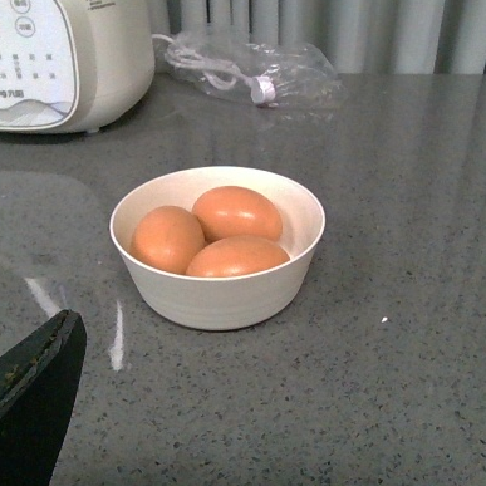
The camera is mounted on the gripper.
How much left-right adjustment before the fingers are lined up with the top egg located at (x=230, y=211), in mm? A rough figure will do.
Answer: left 13
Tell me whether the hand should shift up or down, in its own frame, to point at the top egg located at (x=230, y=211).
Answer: down
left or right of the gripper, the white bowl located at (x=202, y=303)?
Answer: left
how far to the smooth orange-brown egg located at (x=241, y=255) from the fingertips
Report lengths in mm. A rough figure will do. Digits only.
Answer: 150
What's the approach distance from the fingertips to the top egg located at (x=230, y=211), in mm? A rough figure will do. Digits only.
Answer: 182
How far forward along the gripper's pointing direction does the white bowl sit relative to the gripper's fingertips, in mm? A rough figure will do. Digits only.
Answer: 112
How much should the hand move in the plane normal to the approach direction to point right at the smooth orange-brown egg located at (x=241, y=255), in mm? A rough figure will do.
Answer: left 7, down 74
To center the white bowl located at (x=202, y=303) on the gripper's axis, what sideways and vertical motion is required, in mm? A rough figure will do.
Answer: left 26, down 90
